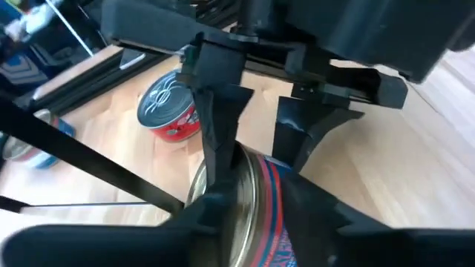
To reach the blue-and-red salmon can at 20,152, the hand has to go left.
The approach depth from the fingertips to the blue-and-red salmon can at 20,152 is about 19.9 cm.
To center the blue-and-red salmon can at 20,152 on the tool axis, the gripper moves 30.9 cm left and 7.6 cm down.
